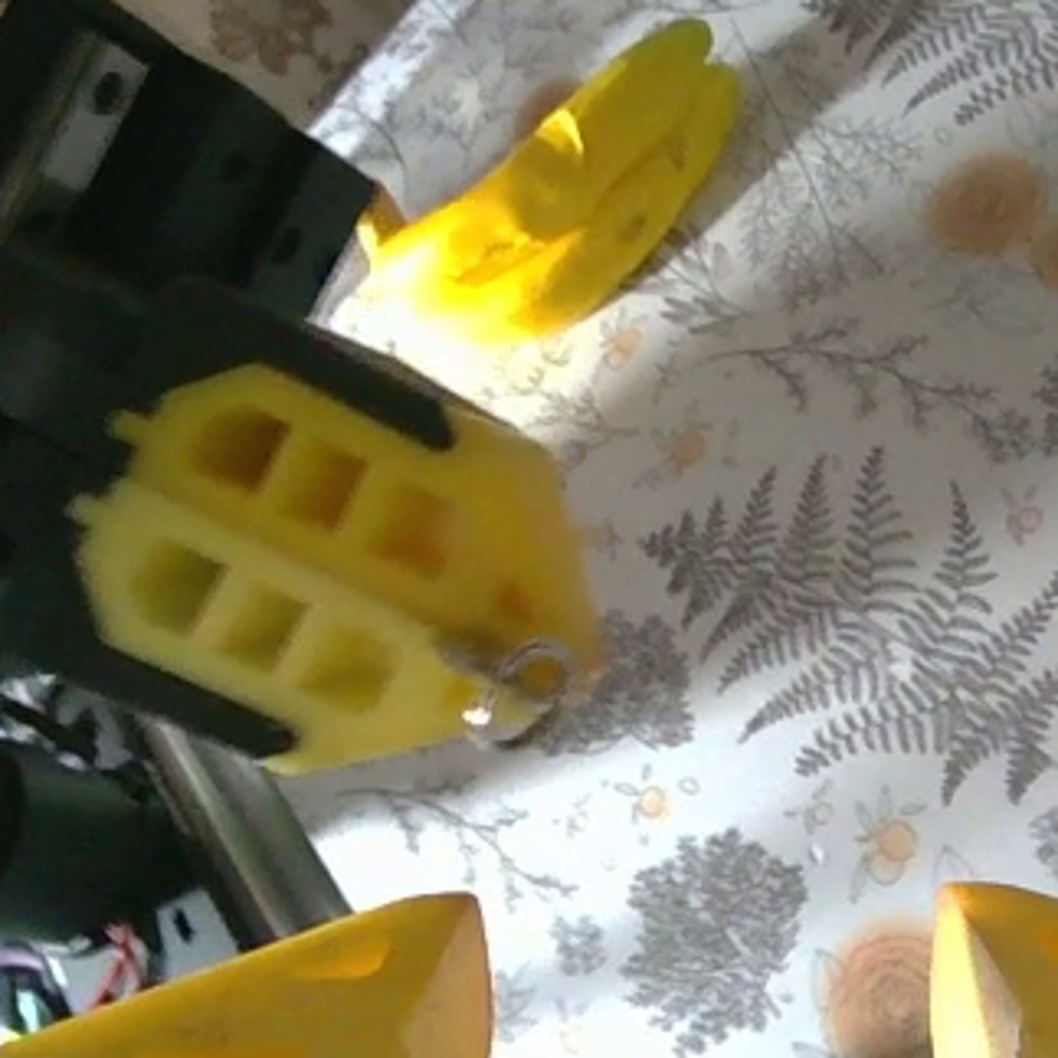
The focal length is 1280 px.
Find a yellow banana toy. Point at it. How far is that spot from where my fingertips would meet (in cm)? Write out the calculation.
Where the fingertips would meet: at (710, 951), depth: about 9.3 cm
Yellow banana toy: at (506, 266), depth: about 47.1 cm
Forward = object depth - fingertip depth = 47.1 - 9.3 = 37.8 cm
Right of the fingertips: about -7.0 cm
Down from the fingertips: about -10.8 cm
Distance = sqrt(forward^2 + right^2 + down^2) = sqrt(37.8^2 + (-7.0)^2 + (-10.8)^2) = 39.9 cm
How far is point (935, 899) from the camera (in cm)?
34.4
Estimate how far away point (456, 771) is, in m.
0.439
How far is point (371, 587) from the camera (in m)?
0.158
